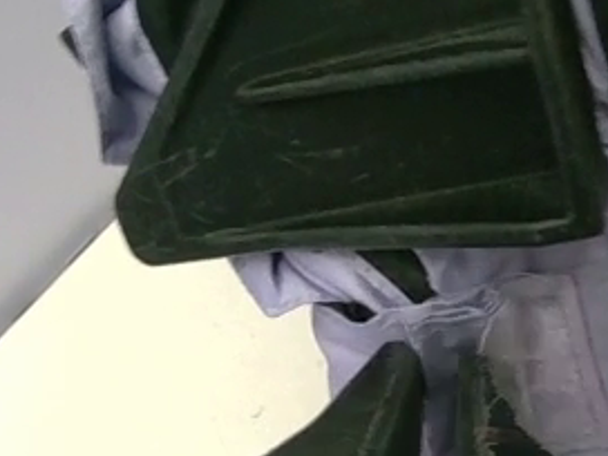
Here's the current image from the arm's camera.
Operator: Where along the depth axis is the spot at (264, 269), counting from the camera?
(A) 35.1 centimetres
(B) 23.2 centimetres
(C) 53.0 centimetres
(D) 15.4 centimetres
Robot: D
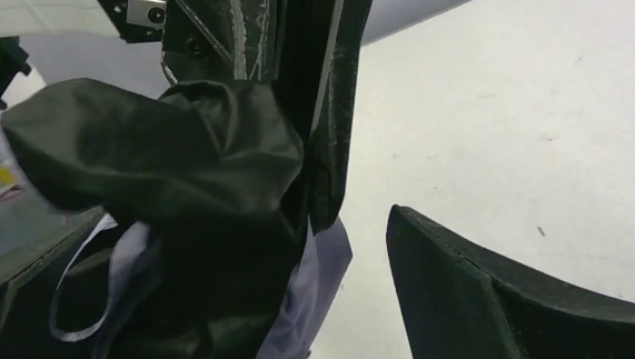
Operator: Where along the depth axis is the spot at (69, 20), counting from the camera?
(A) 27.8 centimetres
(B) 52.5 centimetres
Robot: A
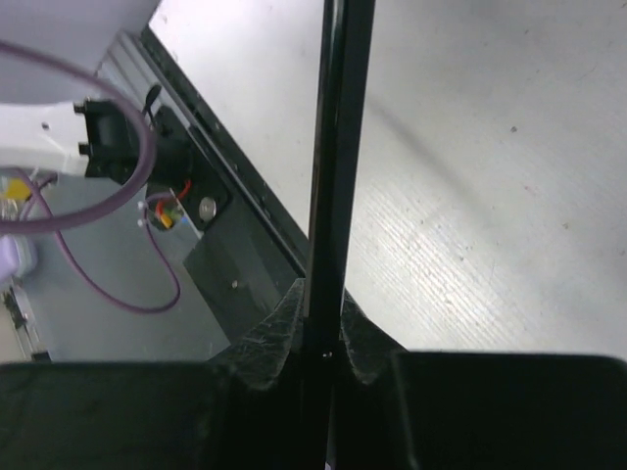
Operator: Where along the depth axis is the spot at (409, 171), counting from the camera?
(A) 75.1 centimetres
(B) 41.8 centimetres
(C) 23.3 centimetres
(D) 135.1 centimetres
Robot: B
